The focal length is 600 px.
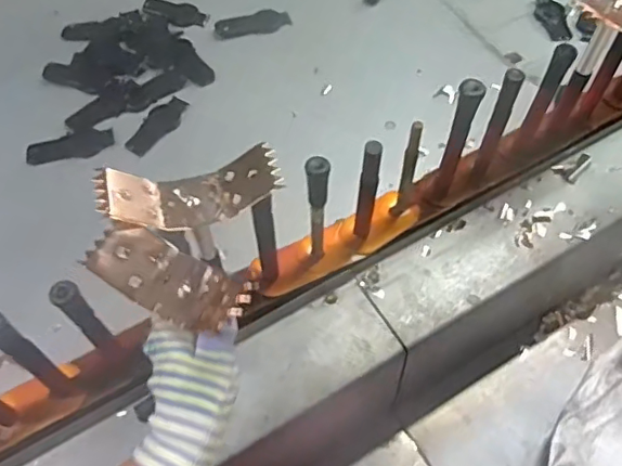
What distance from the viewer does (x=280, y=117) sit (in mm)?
704

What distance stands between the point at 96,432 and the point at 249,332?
156 mm

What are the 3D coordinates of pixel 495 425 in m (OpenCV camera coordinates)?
(0.214, 0.223, 0.698)

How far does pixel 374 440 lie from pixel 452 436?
0.304 ft

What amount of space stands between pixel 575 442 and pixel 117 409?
488 millimetres

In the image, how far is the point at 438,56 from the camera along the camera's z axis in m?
0.766

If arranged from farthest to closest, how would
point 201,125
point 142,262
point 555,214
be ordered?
point 201,125 → point 555,214 → point 142,262

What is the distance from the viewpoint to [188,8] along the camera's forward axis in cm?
80.2

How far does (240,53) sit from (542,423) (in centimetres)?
57.5

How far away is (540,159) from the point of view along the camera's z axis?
0.652 meters

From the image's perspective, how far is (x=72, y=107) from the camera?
71.4 cm

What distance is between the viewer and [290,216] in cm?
67.6

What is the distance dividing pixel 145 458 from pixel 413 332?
0.284 meters

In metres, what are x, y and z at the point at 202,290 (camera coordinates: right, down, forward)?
(-0.069, 0.037, 0.382)

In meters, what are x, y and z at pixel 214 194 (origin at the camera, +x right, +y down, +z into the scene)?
(-0.069, -0.027, 0.430)

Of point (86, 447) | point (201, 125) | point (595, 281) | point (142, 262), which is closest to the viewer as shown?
point (142, 262)

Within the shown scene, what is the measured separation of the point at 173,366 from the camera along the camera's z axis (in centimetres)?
37.2

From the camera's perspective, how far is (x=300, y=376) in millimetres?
547

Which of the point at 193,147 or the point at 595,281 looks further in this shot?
the point at 595,281

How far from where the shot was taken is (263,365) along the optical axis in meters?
0.547

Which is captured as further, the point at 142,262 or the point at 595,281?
the point at 595,281

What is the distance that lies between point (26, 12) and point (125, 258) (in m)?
0.565

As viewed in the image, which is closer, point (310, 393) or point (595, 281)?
point (310, 393)
